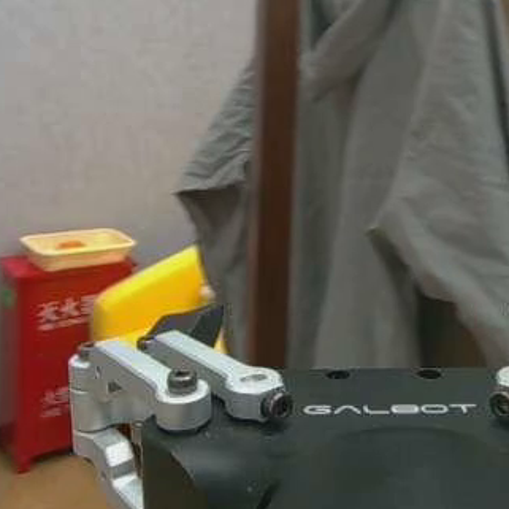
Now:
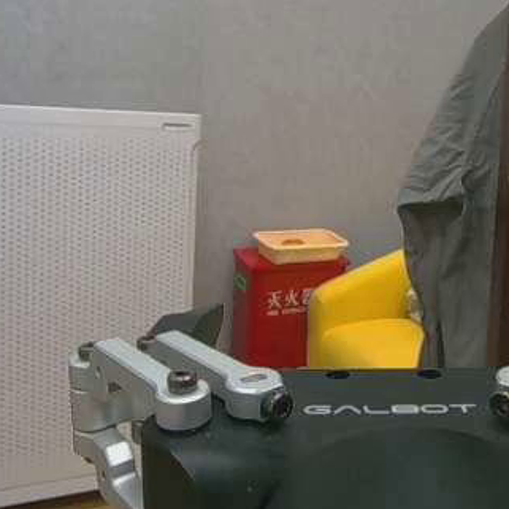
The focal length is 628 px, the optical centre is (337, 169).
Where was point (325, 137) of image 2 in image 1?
[107, 126]
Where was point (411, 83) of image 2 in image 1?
[202, 68]
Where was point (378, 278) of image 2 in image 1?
[169, 277]
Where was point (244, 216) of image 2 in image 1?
[8, 219]
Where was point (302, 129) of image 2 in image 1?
[78, 118]
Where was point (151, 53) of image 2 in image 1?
out of view
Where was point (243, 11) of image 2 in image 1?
out of view
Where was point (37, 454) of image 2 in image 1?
out of view
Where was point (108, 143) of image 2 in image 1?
out of view
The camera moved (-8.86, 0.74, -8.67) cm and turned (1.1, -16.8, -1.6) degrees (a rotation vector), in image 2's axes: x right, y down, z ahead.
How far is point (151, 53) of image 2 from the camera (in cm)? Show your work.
In image 1: out of view, so can't triangulate
Depth by eye ~ 201.4 cm
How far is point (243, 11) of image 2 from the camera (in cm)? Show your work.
In image 1: out of view, so can't triangulate
Depth by eye ~ 212.9 cm
